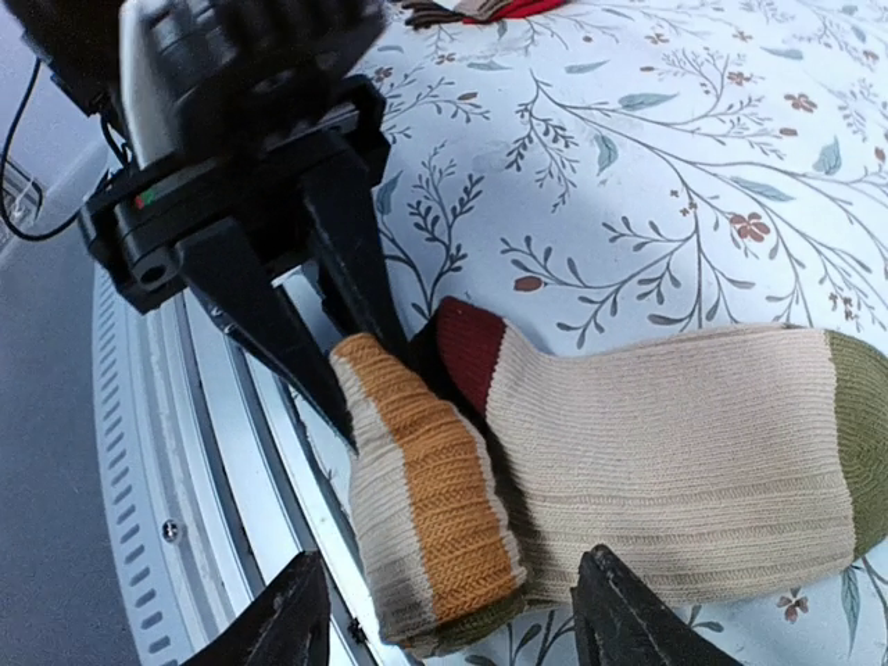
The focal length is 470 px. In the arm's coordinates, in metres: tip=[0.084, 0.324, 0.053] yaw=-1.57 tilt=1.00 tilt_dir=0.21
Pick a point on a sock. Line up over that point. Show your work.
Sock: at (446, 575)
Where the gripper would land: (454, 571)
Offset right in the picture ≈ -0.002 m
Offset up in the picture ≈ 0.000 m
Picture right, in the arm's axes = (cos(yaw), sin(yaw)) = (cos(-1.57), sin(-1.57)) = (0.001, -1.000)
Picture up, in the arm's axes = (-sin(yaw), cos(yaw)) = (1.000, 0.001)
Move = offset right × picture right + offset up × picture up = -0.002 × (0.001, -1.000) + 0.000 × (1.000, 0.001) = (0.000, 0.002) m
New position = tip + move = (0.084, 0.324) + (0.000, 0.002) = (0.084, 0.326) m
Distance to move = √(0.000² + 0.002²) = 0.002 m
Lined up already (within 0.02 m)? 0.002 < 0.02, so yes
